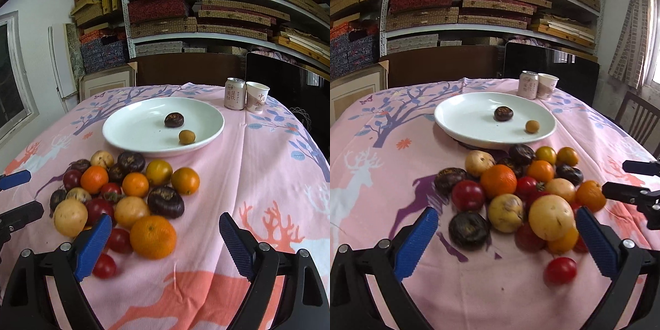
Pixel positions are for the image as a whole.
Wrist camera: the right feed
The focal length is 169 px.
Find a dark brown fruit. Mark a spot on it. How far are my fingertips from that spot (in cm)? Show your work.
Where the fingertips would meet: pixel (506, 205), depth ≈ 13.1 cm
Dark brown fruit: pixel (504, 114), depth ≈ 35.5 cm
Ahead = object depth - fingertip depth = 35.5 - 13.1 = 22.4 cm
Right of the fingertips ≈ -0.5 cm
Down from the fingertips ≈ -13.7 cm
Total distance = √(ahead² + right² + down²) = √(22.4² + (-0.5)² + (-13.7)²) = 26.3 cm
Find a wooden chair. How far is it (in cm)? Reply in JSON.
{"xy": [643, 123], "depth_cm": 70.0}
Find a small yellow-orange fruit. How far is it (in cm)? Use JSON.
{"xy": [532, 126], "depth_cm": 32.7}
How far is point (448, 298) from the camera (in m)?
0.110
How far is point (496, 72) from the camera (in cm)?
115.7
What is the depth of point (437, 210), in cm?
18.6
